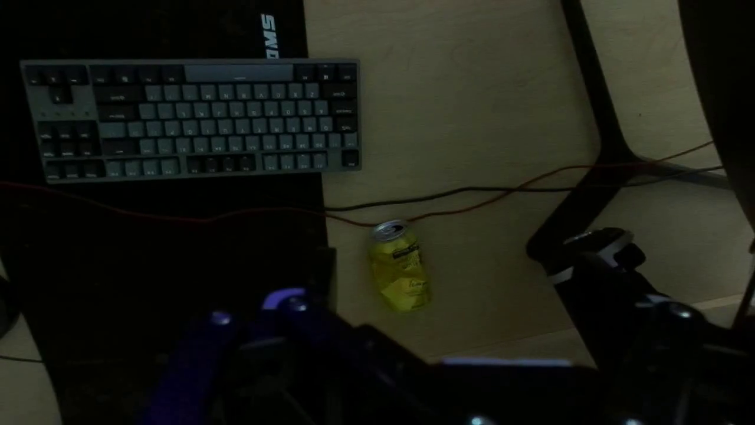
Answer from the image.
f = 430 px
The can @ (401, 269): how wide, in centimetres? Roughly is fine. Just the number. 7
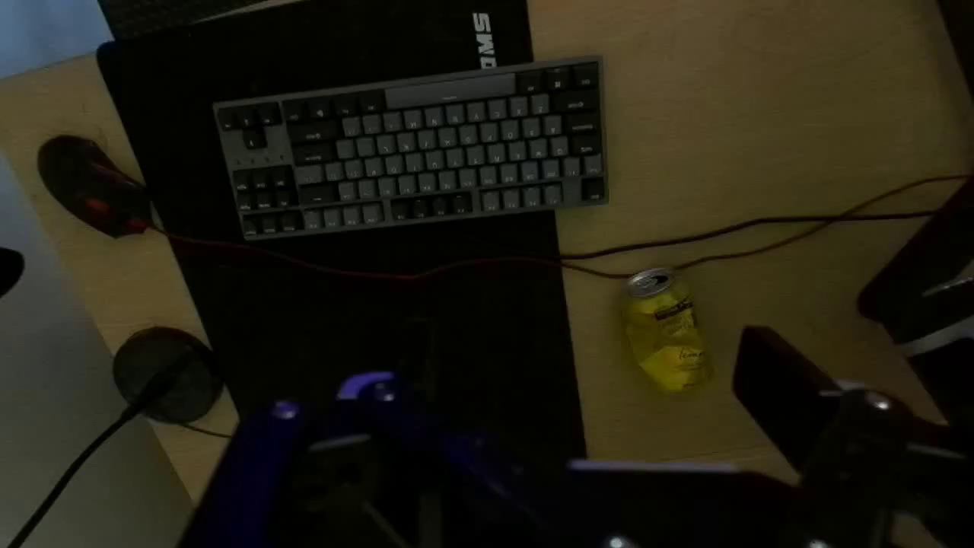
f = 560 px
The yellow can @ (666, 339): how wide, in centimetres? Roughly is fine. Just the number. 7
